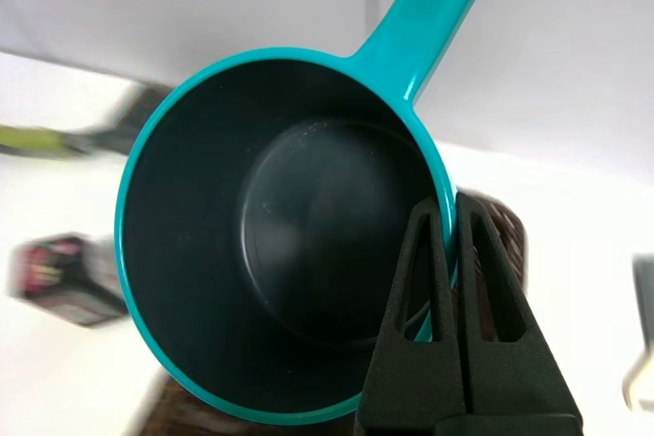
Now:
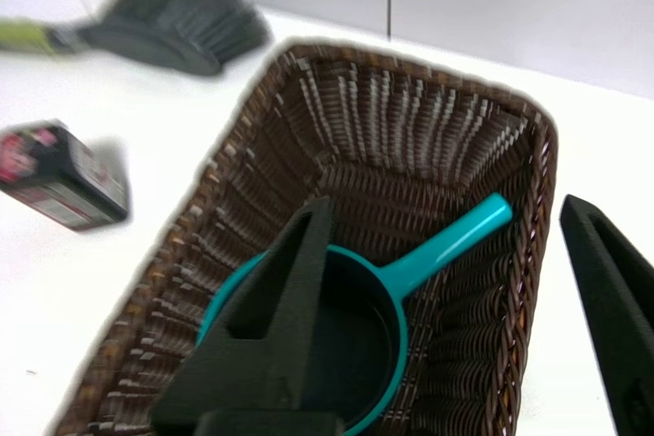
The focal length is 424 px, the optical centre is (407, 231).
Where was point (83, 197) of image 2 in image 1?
[96, 299]
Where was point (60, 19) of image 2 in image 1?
[74, 125]
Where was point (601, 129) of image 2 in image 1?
[568, 207]
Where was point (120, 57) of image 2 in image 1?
[127, 155]
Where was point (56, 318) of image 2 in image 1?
[63, 415]
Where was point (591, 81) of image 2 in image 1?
[556, 163]
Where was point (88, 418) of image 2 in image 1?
out of view
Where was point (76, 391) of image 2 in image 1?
out of view
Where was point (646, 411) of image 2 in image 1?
on the gripper
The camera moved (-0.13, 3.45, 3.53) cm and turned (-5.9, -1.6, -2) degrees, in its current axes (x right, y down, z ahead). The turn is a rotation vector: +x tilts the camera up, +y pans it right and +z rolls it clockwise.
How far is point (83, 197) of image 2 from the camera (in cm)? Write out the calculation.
Same point in image 1: (96, 299)
Lens distortion: small
Without the rotation = (96, 299) rotated by (5.9, 1.6, 2) degrees = (115, 244)
Disparity in y = 244 - 197 = 47 px
Pixels from centre = 244 - 231 = 13 px
Depth = (focal length × move down - pixels from centre × move ahead) / disparity = (424 × 3.45 - 13 × 3.53) / 47 = (1462.8 - 45.89) / 47 = 1416.91 / 47 = 30.1 cm
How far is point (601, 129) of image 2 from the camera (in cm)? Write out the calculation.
Same point in image 1: (568, 207)
Lens distortion: small
Without the rotation = (568, 207) rotated by (5.9, 1.6, 2) degrees = (585, 168)
Disparity in y = 168 - 129 = 39 px
Pixels from centre = 168 - 231 = -63 px
Depth = (focal length × move down - pixels from centre × move ahead) / disparity = (424 × 3.45 - (-63) × 3.53) / 39 = (1462.8 - (-222.39)) / 39 = 1685.19 / 39 = 43.2 cm
